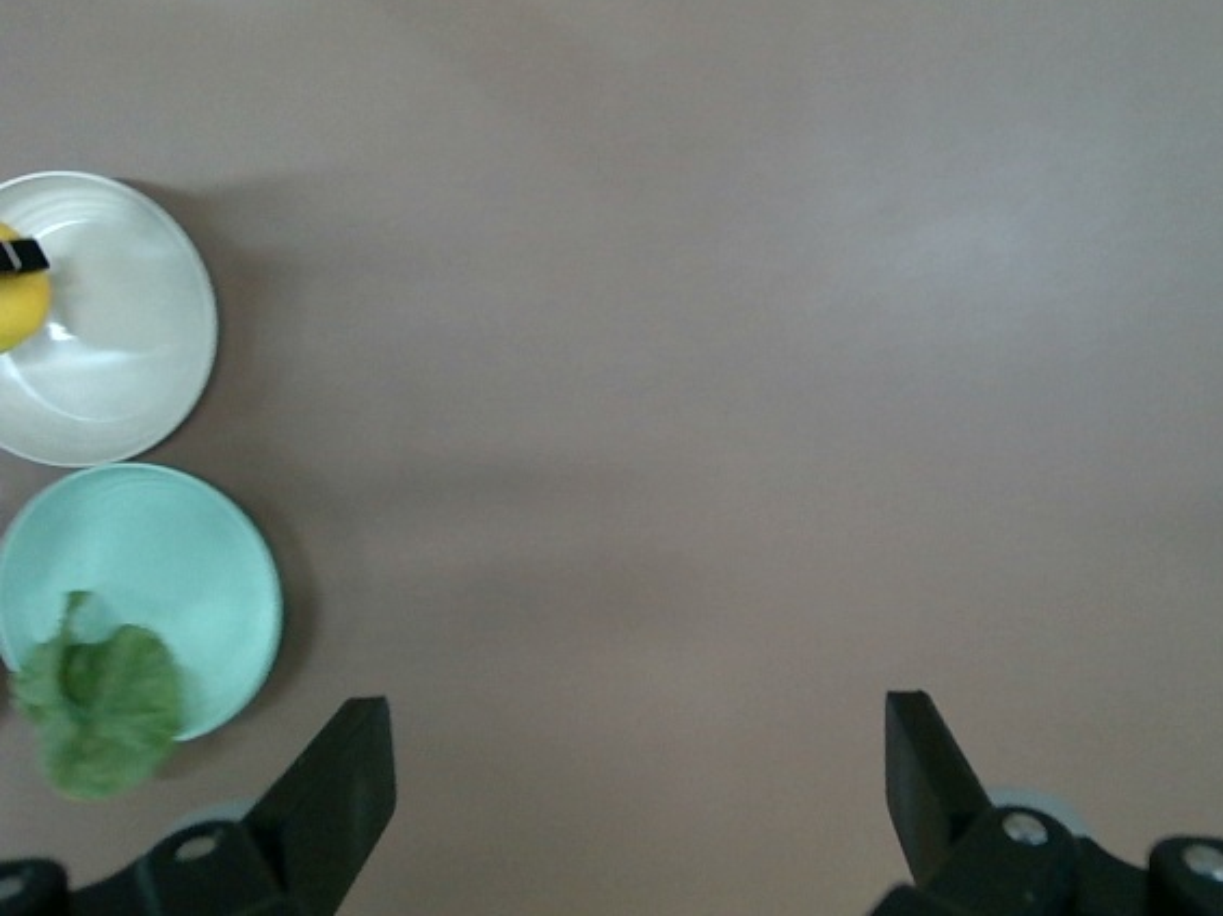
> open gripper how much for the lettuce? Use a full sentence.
The real-world width of the lettuce is close to 0.117 meters.
